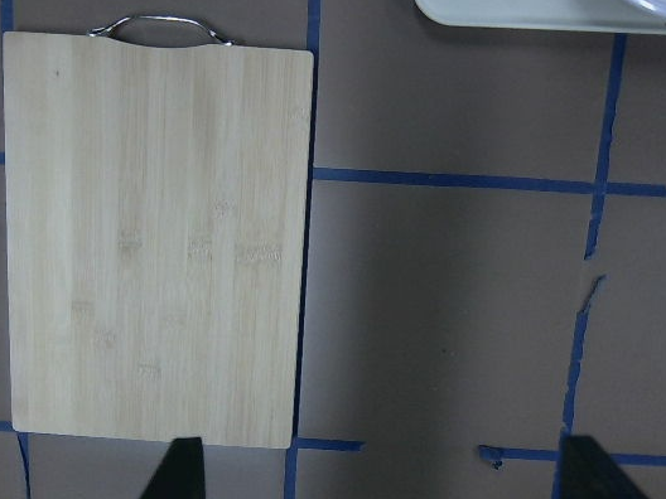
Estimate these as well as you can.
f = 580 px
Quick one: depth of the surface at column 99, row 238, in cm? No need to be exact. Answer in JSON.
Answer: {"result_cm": 47}
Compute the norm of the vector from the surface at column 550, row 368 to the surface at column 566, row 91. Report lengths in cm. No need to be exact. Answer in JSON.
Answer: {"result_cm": 23}
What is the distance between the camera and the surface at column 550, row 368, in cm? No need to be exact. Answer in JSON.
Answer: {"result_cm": 50}
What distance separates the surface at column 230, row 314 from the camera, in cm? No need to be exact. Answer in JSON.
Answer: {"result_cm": 48}
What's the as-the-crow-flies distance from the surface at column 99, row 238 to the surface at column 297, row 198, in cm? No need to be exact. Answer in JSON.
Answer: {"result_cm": 16}
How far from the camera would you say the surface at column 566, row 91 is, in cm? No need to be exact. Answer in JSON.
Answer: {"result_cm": 46}
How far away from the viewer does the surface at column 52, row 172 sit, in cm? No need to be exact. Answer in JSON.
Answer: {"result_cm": 47}
